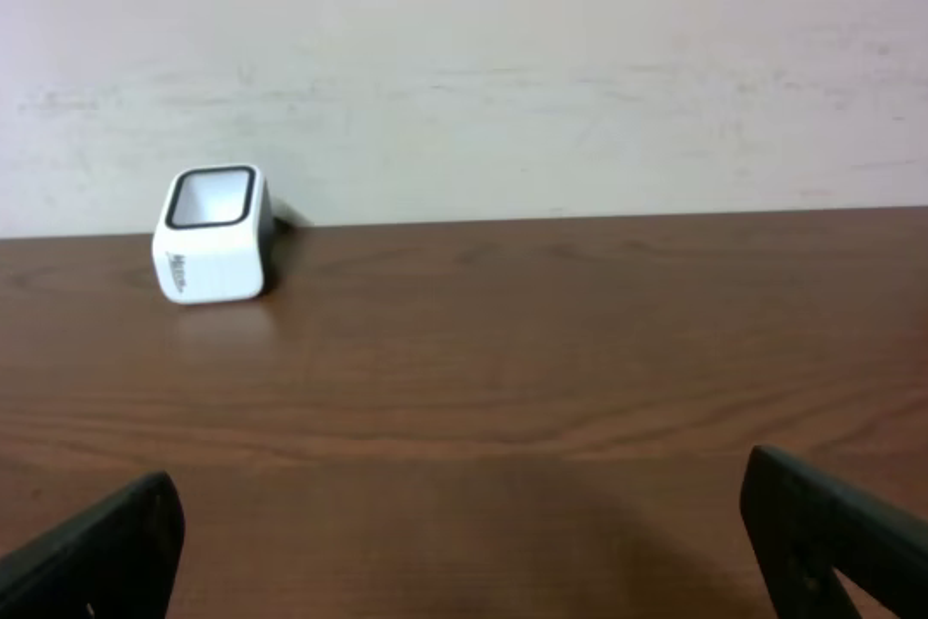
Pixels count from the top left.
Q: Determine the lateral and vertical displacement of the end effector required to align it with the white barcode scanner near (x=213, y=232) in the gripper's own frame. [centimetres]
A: 19.6 cm left; 6.4 cm down
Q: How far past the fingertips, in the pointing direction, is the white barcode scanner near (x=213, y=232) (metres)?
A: 0.371 m
